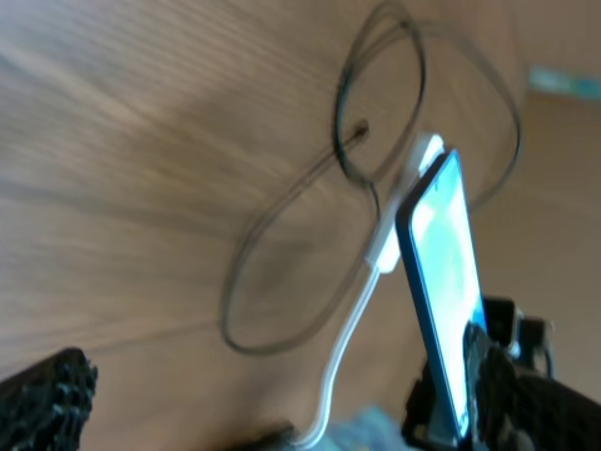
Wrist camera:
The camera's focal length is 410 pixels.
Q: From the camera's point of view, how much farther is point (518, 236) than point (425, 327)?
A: about 668 mm
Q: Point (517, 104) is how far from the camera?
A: about 864 mm
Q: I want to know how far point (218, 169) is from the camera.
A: about 336 mm
